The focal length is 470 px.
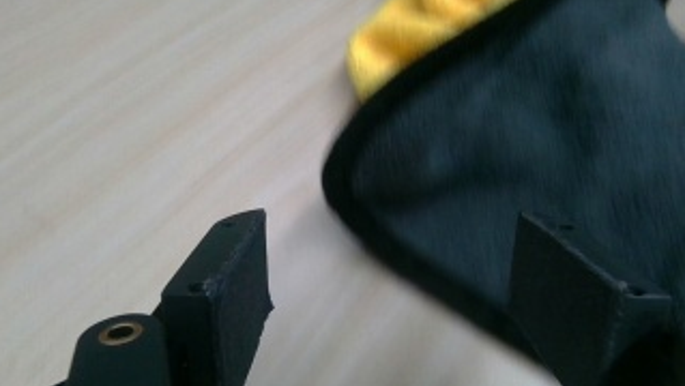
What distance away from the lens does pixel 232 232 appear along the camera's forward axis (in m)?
0.090

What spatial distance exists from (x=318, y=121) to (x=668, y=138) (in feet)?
0.418

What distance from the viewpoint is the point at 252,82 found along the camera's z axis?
8.51 inches

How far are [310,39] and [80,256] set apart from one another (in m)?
0.145

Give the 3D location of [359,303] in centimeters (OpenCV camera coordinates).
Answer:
(0.6, 3.5, 14.7)

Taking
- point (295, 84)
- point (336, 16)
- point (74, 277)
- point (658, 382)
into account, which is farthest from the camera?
point (336, 16)

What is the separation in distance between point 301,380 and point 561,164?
11.4 centimetres

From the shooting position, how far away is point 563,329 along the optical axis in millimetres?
80

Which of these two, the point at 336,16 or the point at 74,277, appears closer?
the point at 74,277

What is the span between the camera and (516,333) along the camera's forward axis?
13.8cm

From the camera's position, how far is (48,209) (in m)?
0.173

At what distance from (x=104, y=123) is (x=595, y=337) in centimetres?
20.0

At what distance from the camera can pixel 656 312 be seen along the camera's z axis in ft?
0.218

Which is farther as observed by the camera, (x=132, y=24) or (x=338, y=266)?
(x=132, y=24)

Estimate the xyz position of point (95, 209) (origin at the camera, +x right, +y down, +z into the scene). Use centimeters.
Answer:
(-9.1, 0.6, 17.2)

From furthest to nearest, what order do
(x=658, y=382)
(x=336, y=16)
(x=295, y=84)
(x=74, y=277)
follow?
(x=336, y=16) > (x=295, y=84) > (x=74, y=277) > (x=658, y=382)

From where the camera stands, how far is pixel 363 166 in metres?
0.169

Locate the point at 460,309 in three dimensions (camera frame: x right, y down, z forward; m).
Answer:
(0.037, 0.037, 0.145)

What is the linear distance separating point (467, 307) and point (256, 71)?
14.4 centimetres

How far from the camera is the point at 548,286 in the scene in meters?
0.086

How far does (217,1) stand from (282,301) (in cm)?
18.8

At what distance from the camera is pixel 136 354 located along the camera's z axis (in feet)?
0.206

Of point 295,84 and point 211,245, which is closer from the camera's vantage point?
point 211,245
